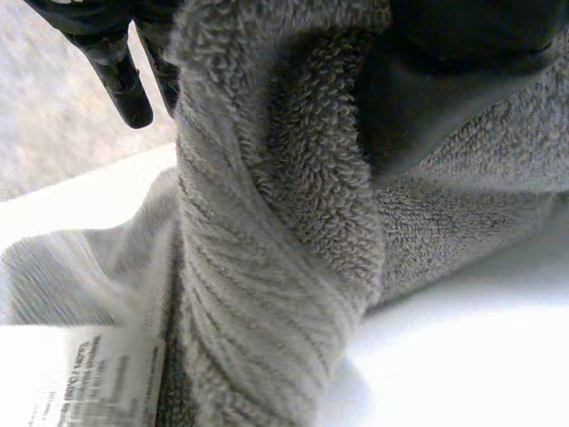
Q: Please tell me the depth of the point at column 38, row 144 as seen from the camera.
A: 57.5 centimetres
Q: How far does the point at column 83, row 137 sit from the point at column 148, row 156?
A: 11.1 centimetres
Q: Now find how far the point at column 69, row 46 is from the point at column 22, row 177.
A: 22.9 centimetres
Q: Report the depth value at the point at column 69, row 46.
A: 56.0 centimetres
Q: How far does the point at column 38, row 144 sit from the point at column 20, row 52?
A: 13.8 centimetres
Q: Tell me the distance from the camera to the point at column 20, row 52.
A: 53.0 centimetres
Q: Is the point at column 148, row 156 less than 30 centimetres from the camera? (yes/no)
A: no
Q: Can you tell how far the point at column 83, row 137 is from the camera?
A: 60.6 centimetres
